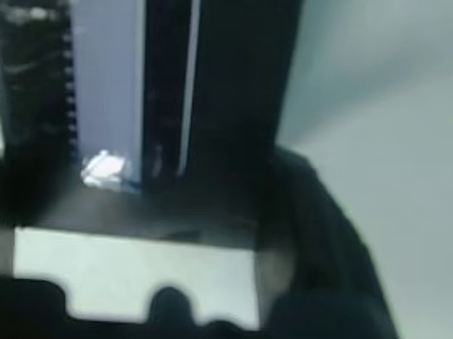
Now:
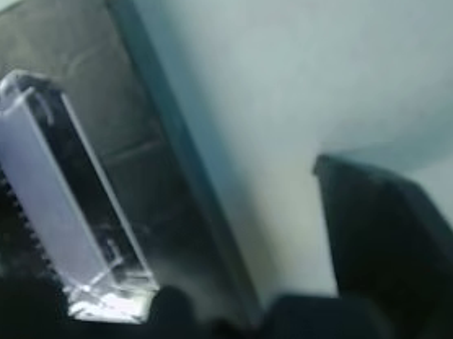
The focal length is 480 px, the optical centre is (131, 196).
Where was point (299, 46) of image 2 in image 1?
out of view
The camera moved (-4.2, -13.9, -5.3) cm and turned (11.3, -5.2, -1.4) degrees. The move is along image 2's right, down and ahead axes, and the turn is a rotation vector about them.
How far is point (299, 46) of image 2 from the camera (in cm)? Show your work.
Match in image 1: out of view, so can't triangulate
Depth: about 10.3 cm
